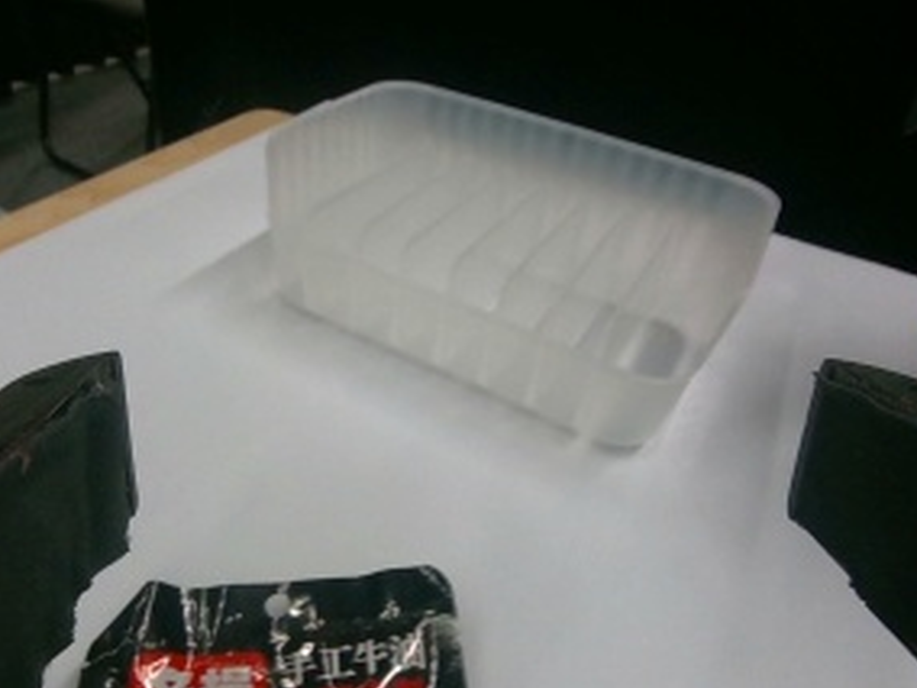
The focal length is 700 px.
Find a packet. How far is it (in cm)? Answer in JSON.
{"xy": [318, 660], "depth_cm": 22.0}
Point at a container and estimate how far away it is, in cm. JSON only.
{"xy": [527, 250], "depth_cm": 41.8}
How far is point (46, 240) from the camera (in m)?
0.42
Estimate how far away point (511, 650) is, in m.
0.25
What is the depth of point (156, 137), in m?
1.61
